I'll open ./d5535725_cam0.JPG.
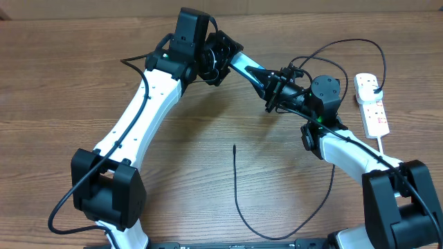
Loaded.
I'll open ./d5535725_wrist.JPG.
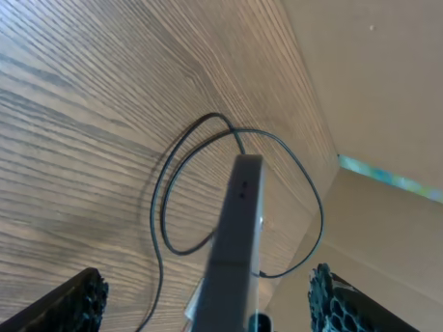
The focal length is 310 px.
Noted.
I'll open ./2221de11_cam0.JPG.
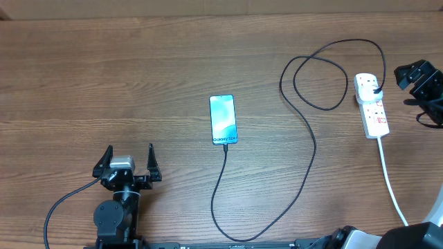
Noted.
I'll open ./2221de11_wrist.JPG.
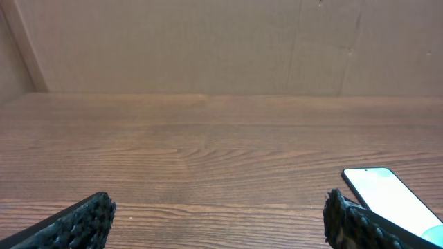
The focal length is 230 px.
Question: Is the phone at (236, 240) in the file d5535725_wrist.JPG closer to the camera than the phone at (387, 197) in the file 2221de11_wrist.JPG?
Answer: yes

